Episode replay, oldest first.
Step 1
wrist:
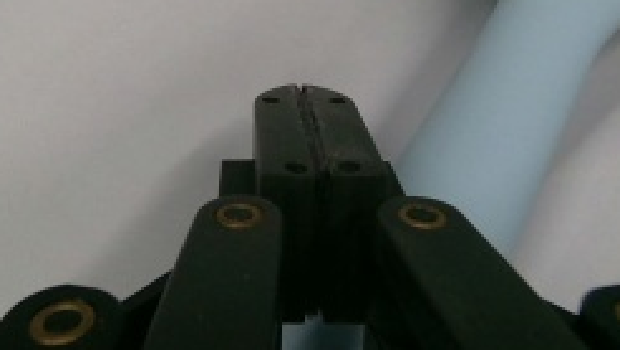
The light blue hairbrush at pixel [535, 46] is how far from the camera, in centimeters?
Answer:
10.4
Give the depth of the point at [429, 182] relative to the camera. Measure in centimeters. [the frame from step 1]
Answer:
10.4
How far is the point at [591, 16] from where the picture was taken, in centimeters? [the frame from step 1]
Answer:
10.4
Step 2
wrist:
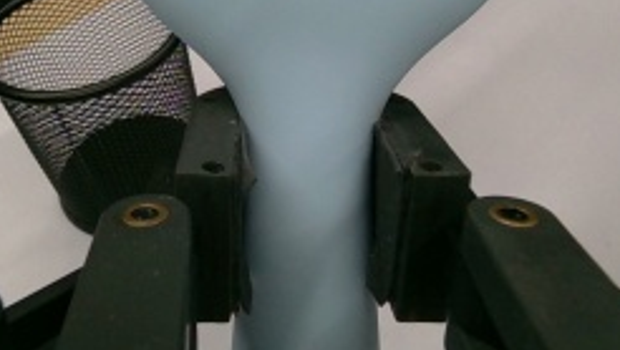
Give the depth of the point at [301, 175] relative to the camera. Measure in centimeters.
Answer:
8.7
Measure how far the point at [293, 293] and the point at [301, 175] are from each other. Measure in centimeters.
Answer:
1.9
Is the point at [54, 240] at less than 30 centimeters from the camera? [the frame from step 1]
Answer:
yes
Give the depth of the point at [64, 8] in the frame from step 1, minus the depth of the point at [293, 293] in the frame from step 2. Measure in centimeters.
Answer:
4.5
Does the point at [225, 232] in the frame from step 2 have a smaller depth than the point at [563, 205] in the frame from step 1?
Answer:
yes
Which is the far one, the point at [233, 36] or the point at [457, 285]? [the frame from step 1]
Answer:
point at [233, 36]
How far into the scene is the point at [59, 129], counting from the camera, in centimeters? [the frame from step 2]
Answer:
20.5
